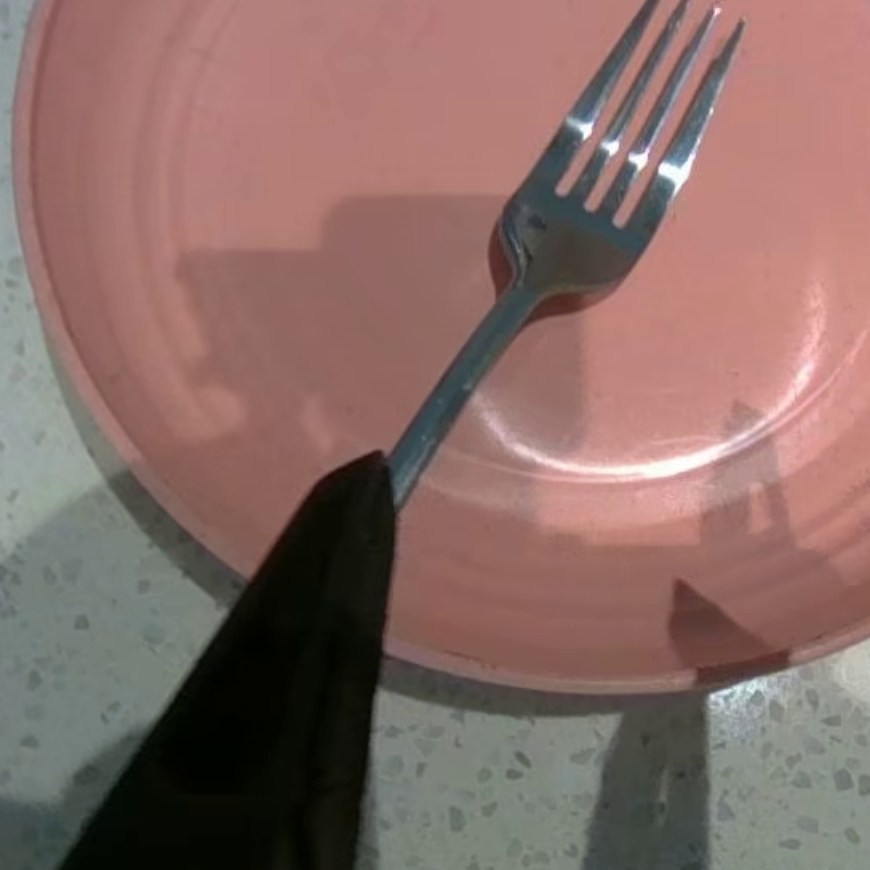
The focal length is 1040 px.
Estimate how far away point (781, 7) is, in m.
0.214
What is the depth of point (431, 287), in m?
0.198
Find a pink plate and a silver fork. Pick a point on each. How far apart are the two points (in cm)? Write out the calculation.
Pink plate: at (287, 107), depth ≈ 20.0 cm
Silver fork: at (571, 251), depth ≈ 19.8 cm
Difference across the image ≈ 6.2 cm
Depth difference = 20.0 - 19.8 = 0.2 cm
Straight-line distance = sqrt(difference across the image^2 + depth difference^2) = sqrt(6.2^2 + 0.2^2) = 6.2 cm
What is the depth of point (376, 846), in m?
0.184
